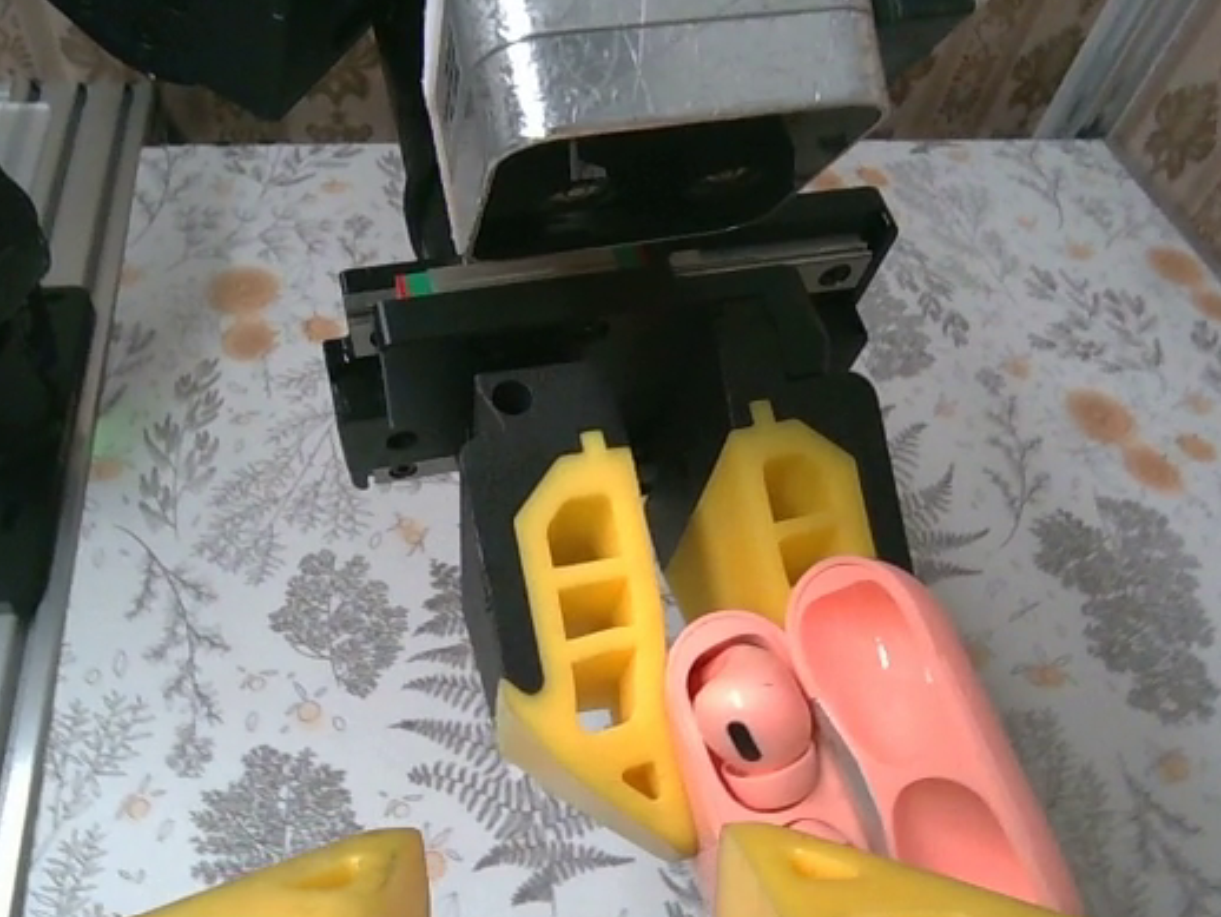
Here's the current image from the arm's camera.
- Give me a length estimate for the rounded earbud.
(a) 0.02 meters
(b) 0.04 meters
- (a) 0.02 meters
